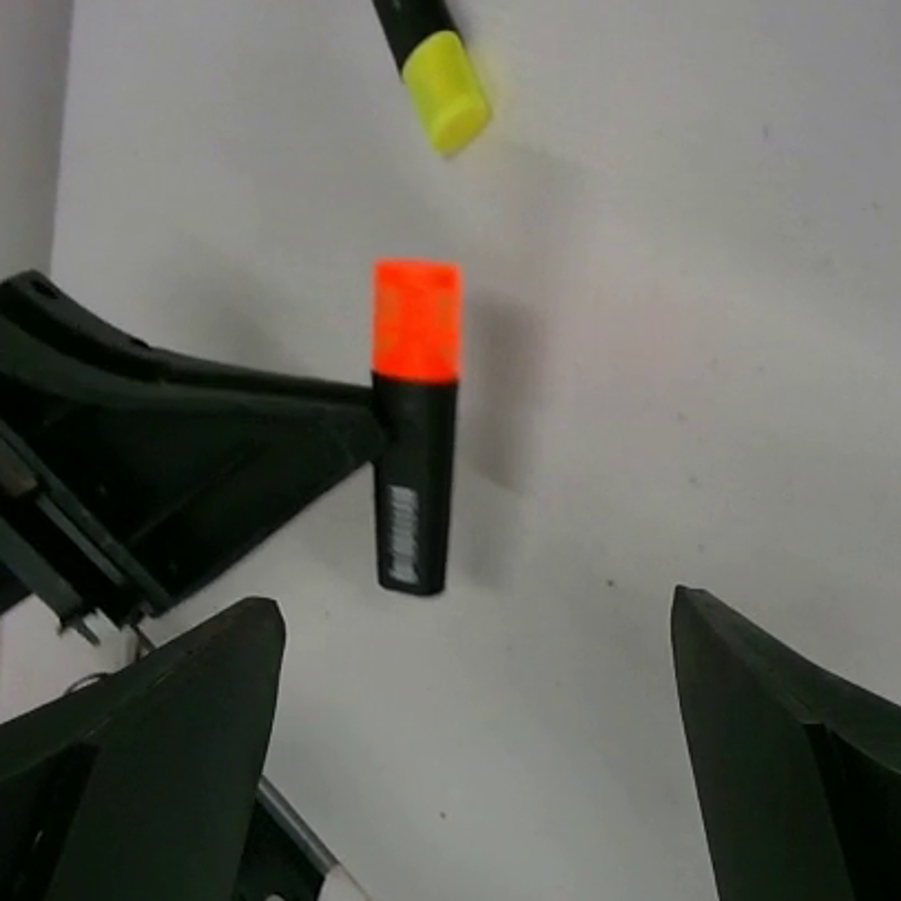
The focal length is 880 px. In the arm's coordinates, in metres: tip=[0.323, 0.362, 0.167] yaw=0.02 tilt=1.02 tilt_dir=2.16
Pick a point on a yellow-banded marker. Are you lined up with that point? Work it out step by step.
Yellow-banded marker: at (430, 58)
Where the gripper would land if lowered straight down: (802, 535)
Offset right in the image ≈ -0.123 m
Offset up in the image ≈ 0.159 m
Image right, in the arm's axes = (cos(yaw), sin(yaw)) = (cos(0.02), sin(0.02)) = (1.000, 0.020)
Image up, in the arm's axes = (-sin(yaw), cos(yaw)) = (-0.020, 1.000)
Move = offset right × image right + offset up × image up = -0.123 × (1.000, 0.020) + 0.159 × (-0.020, 1.000) = (-0.126, 0.157) m
Goal = tip + move = (0.323, 0.362) + (-0.126, 0.157) = (0.197, 0.519) m
Length of the move = √((-0.126)² + 0.157²) = 0.201 m
Lined up (within 0.02 m)? 0.201 ≥ 0.02, so no
